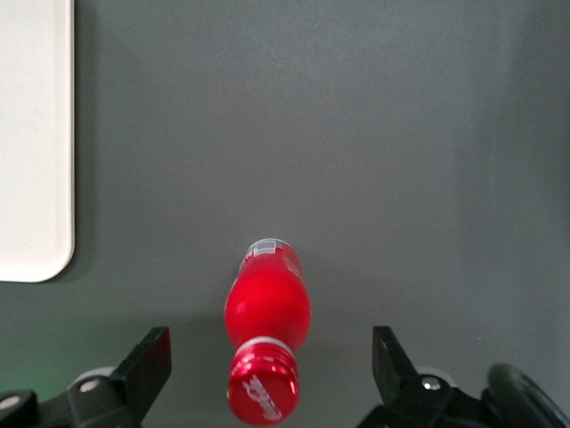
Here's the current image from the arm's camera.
Query: What distance along the pointing axis separates the jaws from the bottle?
Result: 25 mm in the pointing direction.
Query: What is the distance that the fingertips are from the red cap?
Result: It's 23 mm.
Query: As viewed from the wrist camera, by how much is the bottle above or below the gripper's line?
Result: 3 mm up.
